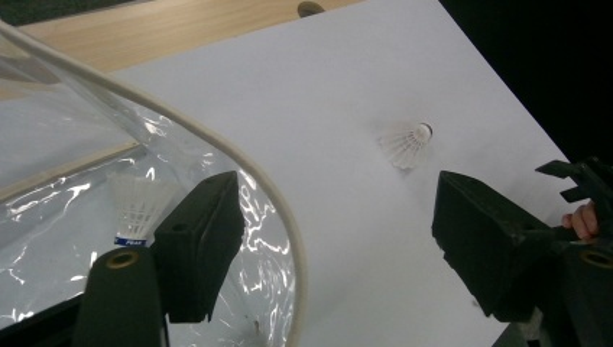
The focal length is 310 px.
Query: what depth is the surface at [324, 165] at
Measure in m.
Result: 0.389 m
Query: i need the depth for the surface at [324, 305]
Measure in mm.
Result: 332 mm
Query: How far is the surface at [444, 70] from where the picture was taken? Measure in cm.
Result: 51.5 cm
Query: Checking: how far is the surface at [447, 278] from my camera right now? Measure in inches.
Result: 15.3 in
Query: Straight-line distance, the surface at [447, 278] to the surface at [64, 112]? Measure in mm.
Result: 470 mm
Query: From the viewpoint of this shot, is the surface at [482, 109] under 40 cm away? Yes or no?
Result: no
